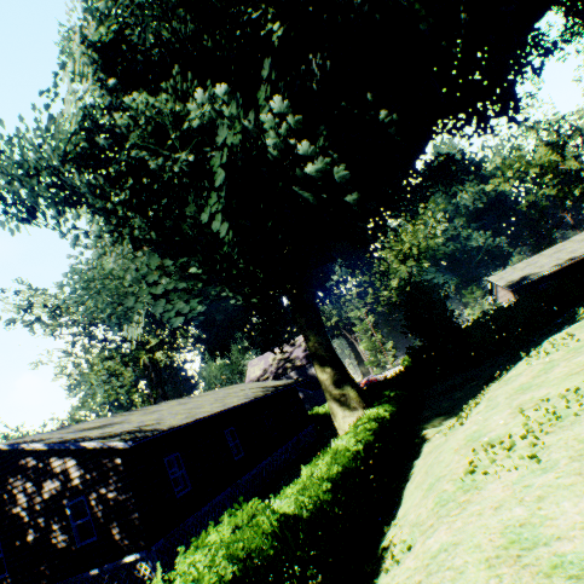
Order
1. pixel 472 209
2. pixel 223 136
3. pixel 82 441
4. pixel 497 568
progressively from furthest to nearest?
pixel 472 209 → pixel 82 441 → pixel 223 136 → pixel 497 568

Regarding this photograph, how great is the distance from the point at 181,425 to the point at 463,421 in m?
10.3

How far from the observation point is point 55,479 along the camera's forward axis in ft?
46.2

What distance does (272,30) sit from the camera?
15337 mm

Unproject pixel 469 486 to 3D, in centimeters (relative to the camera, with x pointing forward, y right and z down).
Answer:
(651, 294, 327)

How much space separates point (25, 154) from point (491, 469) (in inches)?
569

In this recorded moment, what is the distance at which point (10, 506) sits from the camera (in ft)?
48.2

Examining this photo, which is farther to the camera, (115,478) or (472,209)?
(472,209)

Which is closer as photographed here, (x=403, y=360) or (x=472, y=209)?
(x=403, y=360)

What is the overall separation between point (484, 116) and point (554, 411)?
1774cm

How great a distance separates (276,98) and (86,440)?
1282cm

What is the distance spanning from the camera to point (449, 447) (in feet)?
29.2

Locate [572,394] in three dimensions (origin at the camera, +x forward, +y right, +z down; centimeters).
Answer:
(738, 516, 192)

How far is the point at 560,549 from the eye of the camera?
4149mm

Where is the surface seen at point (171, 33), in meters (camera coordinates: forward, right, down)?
(12.94, -4.06, -8.54)

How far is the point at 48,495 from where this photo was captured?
14114 mm

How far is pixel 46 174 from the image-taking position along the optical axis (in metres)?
12.2

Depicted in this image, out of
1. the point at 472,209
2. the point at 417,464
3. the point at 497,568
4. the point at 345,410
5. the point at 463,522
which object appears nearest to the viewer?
the point at 497,568

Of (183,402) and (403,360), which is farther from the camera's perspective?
(403,360)

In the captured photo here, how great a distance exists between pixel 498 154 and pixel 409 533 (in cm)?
9147

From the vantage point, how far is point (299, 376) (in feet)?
170

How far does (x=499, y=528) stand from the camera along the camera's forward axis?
5.03 m

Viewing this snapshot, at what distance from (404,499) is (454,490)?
2.99m
